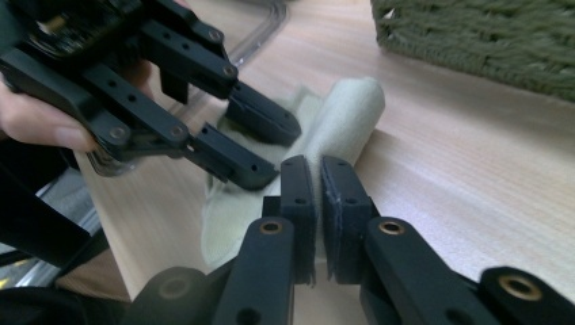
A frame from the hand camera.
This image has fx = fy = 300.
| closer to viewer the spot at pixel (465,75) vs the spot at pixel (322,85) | The spot at pixel (465,75) |
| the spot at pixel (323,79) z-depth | 18 cm |
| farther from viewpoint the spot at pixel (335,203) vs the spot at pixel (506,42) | The spot at pixel (506,42) |
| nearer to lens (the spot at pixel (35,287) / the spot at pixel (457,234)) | The spot at pixel (457,234) |
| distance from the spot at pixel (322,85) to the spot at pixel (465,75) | 8 cm |
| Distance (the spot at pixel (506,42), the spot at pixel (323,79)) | 9 cm |
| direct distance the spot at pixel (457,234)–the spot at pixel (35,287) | 36 cm |
